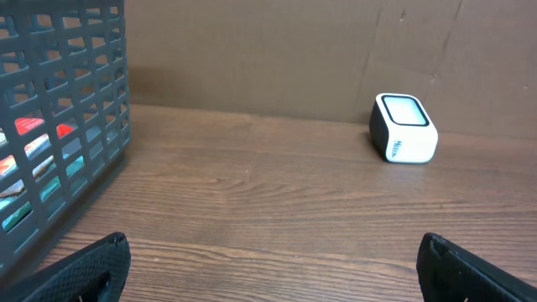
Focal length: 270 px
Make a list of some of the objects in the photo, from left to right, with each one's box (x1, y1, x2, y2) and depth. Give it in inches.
gray plastic basket: [0, 0, 130, 280]; 11.2 in
white and black cube: [369, 93, 438, 164]; 18.2 in

